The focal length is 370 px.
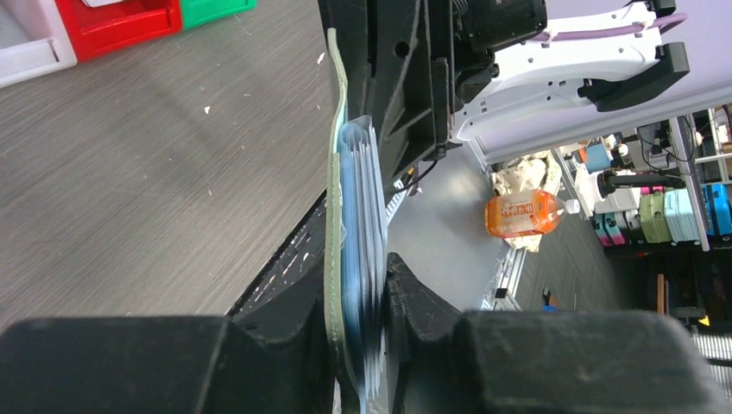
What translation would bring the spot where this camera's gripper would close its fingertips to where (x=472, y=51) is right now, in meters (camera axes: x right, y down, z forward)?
(0.089, -0.147, 0.153)

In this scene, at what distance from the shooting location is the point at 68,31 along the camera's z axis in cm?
33.2

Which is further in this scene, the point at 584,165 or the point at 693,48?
the point at 584,165

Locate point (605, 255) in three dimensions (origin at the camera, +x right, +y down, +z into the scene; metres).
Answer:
(3.516, 0.681, 5.424)

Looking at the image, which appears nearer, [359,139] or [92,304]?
[359,139]

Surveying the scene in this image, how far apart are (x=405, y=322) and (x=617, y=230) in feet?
20.164

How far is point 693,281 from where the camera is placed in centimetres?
457.3

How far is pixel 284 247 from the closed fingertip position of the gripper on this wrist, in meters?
0.384

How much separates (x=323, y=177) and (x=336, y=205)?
18.98 inches

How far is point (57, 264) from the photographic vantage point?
1.121ft

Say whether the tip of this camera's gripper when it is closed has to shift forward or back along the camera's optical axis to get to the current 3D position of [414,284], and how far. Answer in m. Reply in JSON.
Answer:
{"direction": "back", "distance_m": 0.047}

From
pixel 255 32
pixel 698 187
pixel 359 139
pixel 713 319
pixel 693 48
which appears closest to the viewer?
pixel 359 139

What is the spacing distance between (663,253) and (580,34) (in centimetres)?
624.1

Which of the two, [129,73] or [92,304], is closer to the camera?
[92,304]

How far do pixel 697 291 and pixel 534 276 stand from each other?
8.689 feet

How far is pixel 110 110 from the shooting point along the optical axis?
0.392 m

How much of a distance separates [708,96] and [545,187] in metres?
0.379

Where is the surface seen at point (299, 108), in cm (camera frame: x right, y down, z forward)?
(-10.2, -15.5, 57.1)

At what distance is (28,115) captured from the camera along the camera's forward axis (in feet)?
1.129

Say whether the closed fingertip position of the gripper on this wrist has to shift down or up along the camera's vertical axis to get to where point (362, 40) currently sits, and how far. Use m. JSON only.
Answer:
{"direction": "up", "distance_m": 0.103}

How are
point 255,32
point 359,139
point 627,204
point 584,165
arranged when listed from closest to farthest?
point 359,139 < point 255,32 < point 584,165 < point 627,204

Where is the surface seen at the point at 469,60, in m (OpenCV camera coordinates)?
(0.086, -0.123, 0.307)

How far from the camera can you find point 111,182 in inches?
15.05

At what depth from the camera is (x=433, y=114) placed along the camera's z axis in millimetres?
219

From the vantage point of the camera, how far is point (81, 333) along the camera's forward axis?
0.033 m

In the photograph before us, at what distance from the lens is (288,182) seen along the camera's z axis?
53.6 cm

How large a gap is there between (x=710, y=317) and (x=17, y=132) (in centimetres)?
512.5
